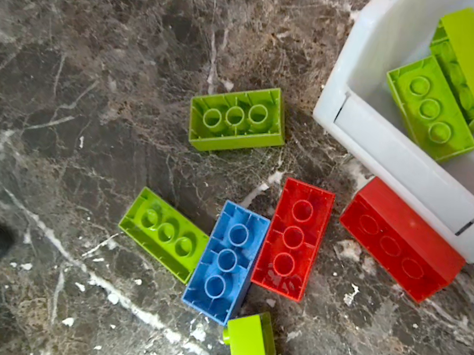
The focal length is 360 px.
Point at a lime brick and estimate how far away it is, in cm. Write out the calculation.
Pixel: (431, 115)
Endpoints: (409, 64), (450, 157)
Span in the image = √((450 − 409)² + (157 − 64)²) = 102 px
Physical span ≈ 6.3 cm
Depth = focal length × physical span / span in the image = 360 × 6.3 / 102 = 22.2 cm
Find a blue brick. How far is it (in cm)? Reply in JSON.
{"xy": [220, 280], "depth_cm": 22.9}
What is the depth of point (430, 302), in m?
0.215
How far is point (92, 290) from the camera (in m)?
0.257
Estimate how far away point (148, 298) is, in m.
0.249
